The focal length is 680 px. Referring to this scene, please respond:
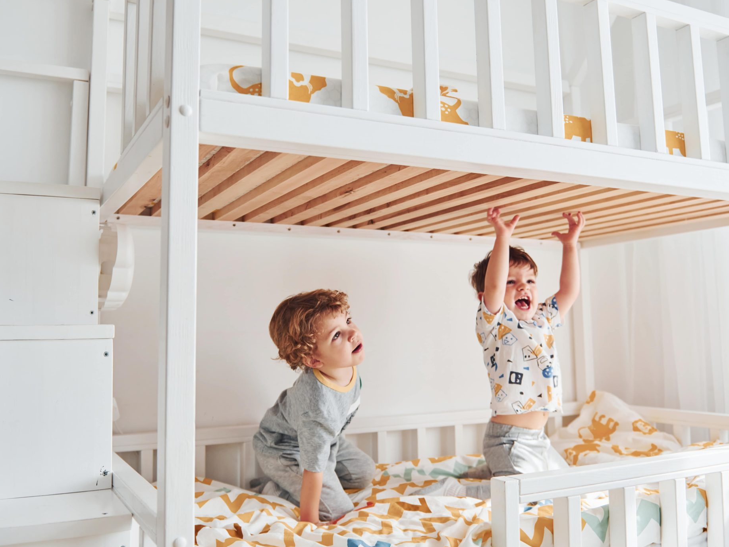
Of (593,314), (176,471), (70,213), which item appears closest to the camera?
(176,471)

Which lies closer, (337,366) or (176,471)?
(176,471)

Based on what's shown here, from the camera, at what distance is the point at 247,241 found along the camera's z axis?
6.68ft

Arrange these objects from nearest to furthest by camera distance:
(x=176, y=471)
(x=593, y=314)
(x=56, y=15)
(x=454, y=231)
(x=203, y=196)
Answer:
(x=176, y=471), (x=203, y=196), (x=56, y=15), (x=454, y=231), (x=593, y=314)

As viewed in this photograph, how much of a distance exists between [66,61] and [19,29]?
5.3 inches

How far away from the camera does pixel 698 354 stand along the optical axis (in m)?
2.24

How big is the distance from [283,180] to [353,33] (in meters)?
0.39

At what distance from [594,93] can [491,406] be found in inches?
33.4

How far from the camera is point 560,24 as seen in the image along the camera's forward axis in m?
2.86

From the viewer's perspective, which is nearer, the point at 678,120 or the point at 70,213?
the point at 70,213

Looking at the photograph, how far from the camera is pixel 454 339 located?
2.35 metres

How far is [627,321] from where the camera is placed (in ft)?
8.30

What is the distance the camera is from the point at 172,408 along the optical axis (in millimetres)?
867

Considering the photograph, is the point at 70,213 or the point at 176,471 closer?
the point at 176,471

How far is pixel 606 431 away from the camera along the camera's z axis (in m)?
2.15

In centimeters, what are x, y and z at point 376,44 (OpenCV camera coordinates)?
(4, -78, 232)

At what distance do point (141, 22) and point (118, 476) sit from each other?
0.82m

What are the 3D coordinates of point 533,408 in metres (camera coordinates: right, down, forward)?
(0.43, 0.34, 1.70)

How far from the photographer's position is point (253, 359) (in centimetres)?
201

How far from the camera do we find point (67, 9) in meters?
1.90

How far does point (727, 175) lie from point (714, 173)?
38mm

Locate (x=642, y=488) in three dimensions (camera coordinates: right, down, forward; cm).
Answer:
(65, 51, 156)

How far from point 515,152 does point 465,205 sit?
0.56 m
